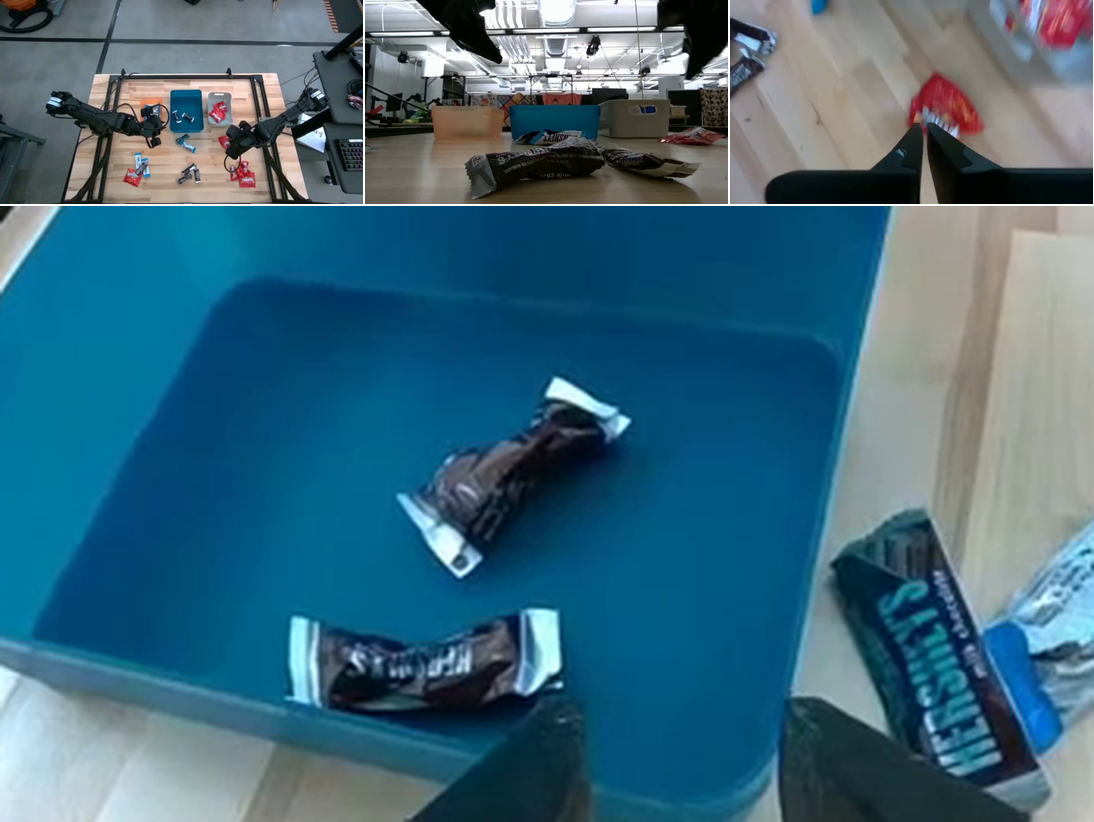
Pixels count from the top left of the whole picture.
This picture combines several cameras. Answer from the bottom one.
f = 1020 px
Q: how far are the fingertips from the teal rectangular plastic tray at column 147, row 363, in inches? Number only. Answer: 12.2
